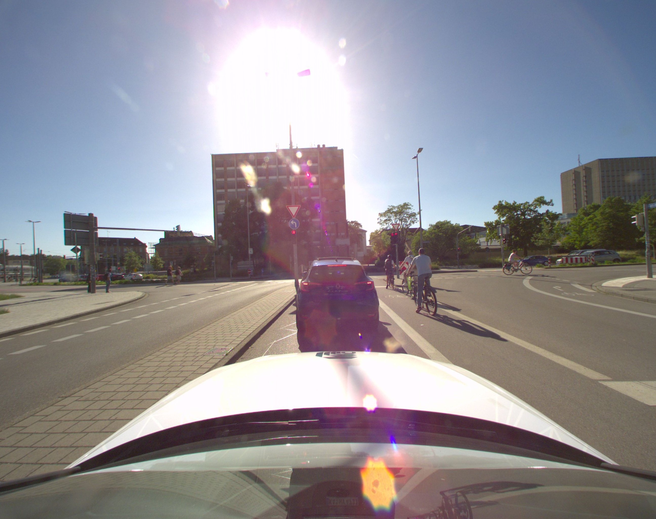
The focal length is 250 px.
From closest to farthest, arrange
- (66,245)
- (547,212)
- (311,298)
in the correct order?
(311,298) < (66,245) < (547,212)

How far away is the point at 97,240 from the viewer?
65.2ft

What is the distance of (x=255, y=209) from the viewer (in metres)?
53.2

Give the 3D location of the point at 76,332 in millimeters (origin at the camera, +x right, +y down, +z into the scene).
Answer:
(-6476, 1864, 6202)

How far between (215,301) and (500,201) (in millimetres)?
52005

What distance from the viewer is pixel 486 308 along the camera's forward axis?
23.8 ft

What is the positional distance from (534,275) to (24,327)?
23002 millimetres

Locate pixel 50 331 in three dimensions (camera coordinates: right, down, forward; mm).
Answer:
(-7609, 1942, 6634)

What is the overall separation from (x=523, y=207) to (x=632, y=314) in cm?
5110

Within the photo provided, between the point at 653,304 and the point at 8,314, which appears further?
the point at 8,314

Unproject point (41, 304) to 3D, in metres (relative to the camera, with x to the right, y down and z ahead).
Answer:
(-15.61, 2.46, 13.18)

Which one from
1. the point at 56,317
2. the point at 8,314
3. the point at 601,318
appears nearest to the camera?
the point at 601,318

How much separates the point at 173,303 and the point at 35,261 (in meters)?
79.2

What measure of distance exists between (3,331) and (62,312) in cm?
353

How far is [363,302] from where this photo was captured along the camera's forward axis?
16.4 ft

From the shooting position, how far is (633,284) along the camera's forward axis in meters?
10.5

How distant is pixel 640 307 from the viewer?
6917 millimetres

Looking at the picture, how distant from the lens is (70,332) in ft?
20.8

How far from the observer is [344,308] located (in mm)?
4961

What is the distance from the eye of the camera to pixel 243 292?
13061 mm

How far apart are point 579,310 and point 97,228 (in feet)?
95.1
